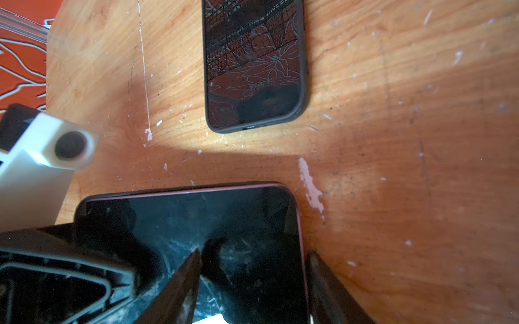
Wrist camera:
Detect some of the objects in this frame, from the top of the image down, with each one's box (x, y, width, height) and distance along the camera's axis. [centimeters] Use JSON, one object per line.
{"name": "black smartphone", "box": [202, 0, 107, 133], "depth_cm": 10.8}
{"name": "black smartphone", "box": [74, 183, 234, 141], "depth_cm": 9.8}

